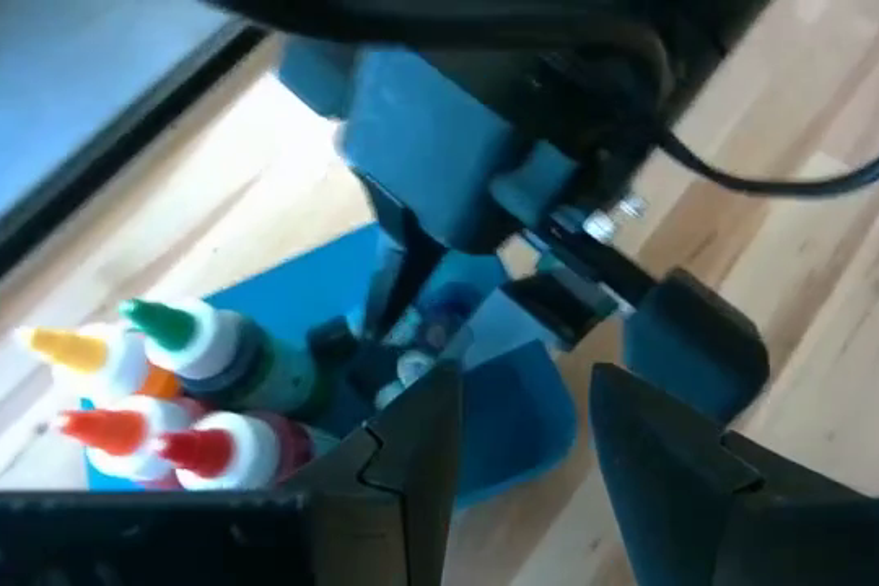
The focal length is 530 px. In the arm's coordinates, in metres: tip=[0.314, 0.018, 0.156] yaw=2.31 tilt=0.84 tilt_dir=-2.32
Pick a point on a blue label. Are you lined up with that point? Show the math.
Blue label: pixel (443, 310)
Where the gripper would land if lowered vertically: (541, 492)
Gap right in the image ≈ -0.044 m
Gap up in the image ≈ 0.079 m
Image right, in the arm's axes = (cos(yaw), sin(yaw)) = (cos(2.31), sin(2.31)) = (-0.674, 0.739)
Image up, in the arm's axes = (-sin(yaw), cos(yaw)) = (-0.739, -0.674)
Move = gap right · image right + gap up · image up = -0.044 · (-0.674, 0.739) + 0.079 · (-0.739, -0.674) = (-0.029, -0.086) m
Target = tip + move = (0.314, 0.018) + (-0.029, -0.086) = (0.285, -0.068) m
Distance to move = √((-0.029)² + (-0.086)²) = 0.091 m
Lined up (within 0.02 m)? 0.091 ≥ 0.02, so no
